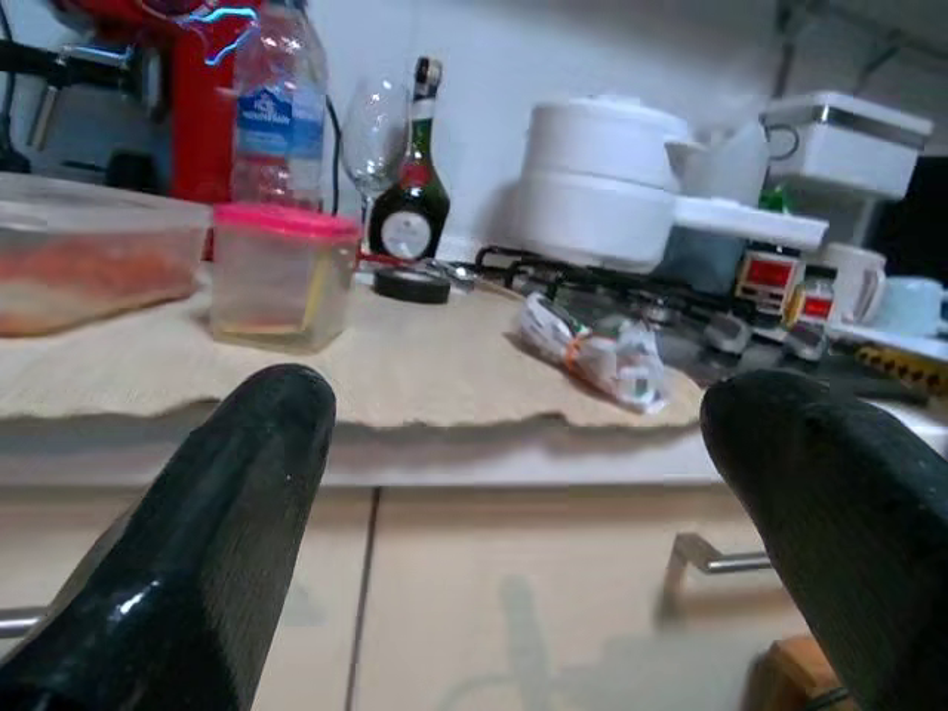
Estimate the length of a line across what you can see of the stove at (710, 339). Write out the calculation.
True size ≈ 41.6 cm
Opposite edges: (478, 275), (926, 399)
Apparent size = sqrt((926 - 478)^2 + (399 - 275)^2) = 465 px
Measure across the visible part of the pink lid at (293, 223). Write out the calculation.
True size ≈ 7.4 cm
Opposite edges: (216, 215), (358, 231)
Apparent size = sqrt((358 - 216)^2 + (231 - 215)^2) = 143 px
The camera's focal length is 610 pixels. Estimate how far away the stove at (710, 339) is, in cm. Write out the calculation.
Distance = focal length * true size / apparent size = 610 * 41.6 / 465 = 54.6 cm
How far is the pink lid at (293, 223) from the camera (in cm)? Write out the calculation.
Distance = focal length * true size / apparent size = 610 * 7.4 / 143 = 31.6 cm
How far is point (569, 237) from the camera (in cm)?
66.3
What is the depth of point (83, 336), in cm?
27.7
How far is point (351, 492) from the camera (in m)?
0.285
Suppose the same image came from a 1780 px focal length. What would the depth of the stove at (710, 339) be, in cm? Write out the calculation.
Distance = focal length * true size / apparent size = 1780 * 41.6 / 465 = 159.2 cm
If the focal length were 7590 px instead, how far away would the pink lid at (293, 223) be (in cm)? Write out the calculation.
Distance = focal length * true size / apparent size = 7590 * 7.4 / 143 = 392.8 cm
